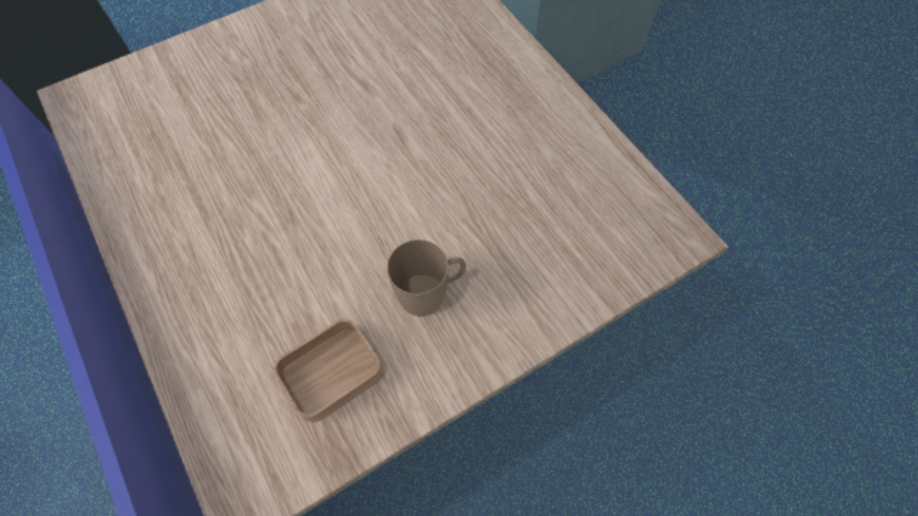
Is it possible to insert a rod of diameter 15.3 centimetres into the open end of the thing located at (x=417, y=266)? no
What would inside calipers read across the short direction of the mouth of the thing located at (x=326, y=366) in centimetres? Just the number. 10.5
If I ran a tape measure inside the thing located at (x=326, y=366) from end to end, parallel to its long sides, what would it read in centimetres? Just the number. 13.9
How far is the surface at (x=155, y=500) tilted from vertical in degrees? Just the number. 0
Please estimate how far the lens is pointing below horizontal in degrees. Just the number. 63
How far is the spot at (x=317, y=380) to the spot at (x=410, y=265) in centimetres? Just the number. 24.4
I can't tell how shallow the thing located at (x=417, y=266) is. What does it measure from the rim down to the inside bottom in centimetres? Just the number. 11.2
